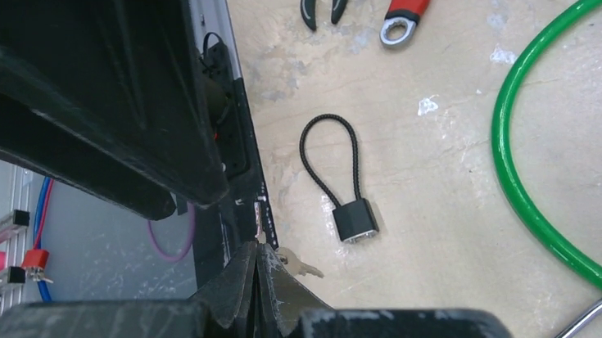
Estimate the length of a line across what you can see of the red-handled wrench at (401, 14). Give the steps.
Actual span ≈ 3.2 cm
Edges: (388, 9), (418, 21)
Apparent span = √((418 − 388)² + (21 − 9)²) = 32 px
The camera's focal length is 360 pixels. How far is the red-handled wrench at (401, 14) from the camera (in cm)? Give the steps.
Distance from the camera = focal length × actual span / apparent span = 360 × 3.2 / 32 = 36.0 cm
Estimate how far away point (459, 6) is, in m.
0.33
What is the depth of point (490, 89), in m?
0.30
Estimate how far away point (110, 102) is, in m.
0.10
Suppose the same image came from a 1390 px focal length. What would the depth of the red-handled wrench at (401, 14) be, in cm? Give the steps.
Distance from the camera = focal length × actual span / apparent span = 1390 × 3.2 / 32 = 139.0 cm
